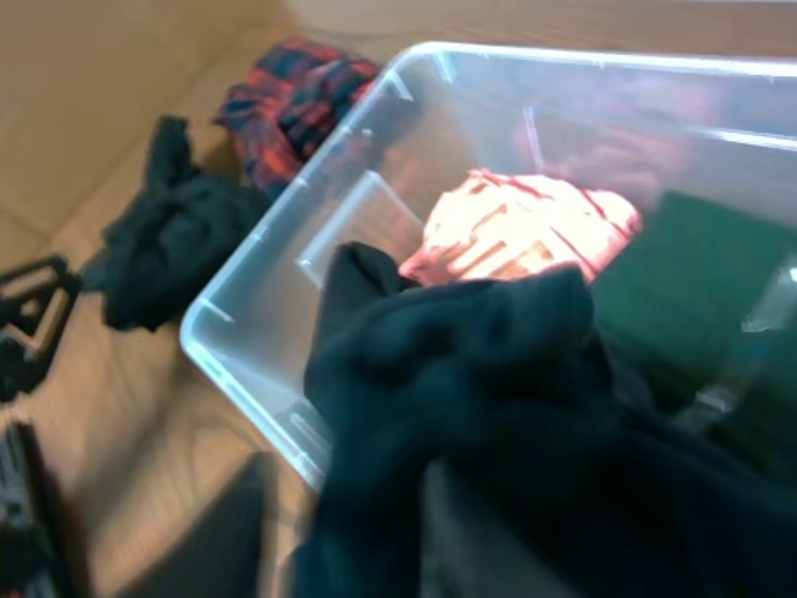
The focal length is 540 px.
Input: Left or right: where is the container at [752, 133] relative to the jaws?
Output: right
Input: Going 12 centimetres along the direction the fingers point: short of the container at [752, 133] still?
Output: yes
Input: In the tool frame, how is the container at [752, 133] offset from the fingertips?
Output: right: 19.3 centimetres, up: 3.6 centimetres and forward: 19.5 centimetres
